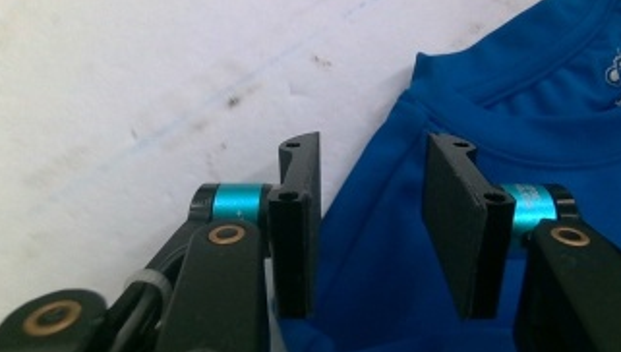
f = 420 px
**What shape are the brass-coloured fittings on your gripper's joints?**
Round, like rings.

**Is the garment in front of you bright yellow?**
No, it's blue.

**Is the surface at (147, 16) nearer to the camera than the surface at (213, 234), or the other way round?**
the surface at (213, 234)

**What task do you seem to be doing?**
I seem to be getting ready to grasp or fold a piece of clothing.

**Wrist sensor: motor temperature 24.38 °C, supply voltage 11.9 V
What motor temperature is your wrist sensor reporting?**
The motor temperature is 24.38 °C.

